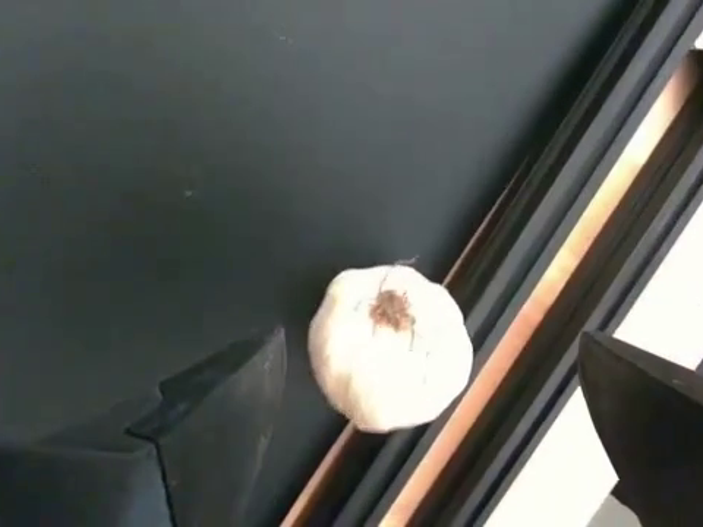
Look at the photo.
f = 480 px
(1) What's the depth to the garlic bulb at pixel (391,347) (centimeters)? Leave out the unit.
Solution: 12.4
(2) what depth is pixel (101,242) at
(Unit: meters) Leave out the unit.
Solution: 0.131
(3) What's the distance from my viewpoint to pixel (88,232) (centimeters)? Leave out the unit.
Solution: 13.0
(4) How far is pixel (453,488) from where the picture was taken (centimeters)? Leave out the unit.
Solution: 19.0
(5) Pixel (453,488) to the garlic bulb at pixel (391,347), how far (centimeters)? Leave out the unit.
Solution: 10.2
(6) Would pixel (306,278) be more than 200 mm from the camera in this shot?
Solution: No
